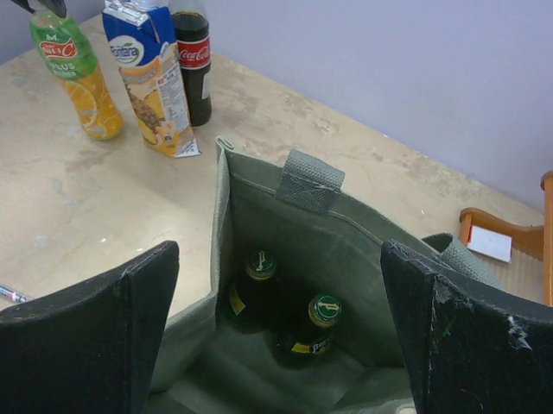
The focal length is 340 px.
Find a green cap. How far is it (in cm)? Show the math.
Pixel: (262, 262)
Edges: (251, 277), (271, 254)
Size in the image = sqrt((271 - 251)^2 + (277 - 254)^2) = 30 px
Actual size: about 2.8 cm
Distance = focal length * actual size / size in the image = 340 * 2.8 / 30 = 31.7 cm
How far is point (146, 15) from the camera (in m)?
0.398
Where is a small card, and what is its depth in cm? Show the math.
Pixel: (490, 243)
Edges: (469, 236), (510, 250)
Size in the image = sqrt((510 - 469)^2 + (250 - 236)^2) = 43 px
Actual size: about 6.9 cm
Distance = focal length * actual size / size in the image = 340 * 6.9 / 43 = 54.6 cm
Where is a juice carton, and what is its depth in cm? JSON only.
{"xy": [136, 25], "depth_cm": 39.2}
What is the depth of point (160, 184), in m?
0.550
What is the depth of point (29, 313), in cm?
7.0
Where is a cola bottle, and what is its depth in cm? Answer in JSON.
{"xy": [191, 23], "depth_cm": 47.9}
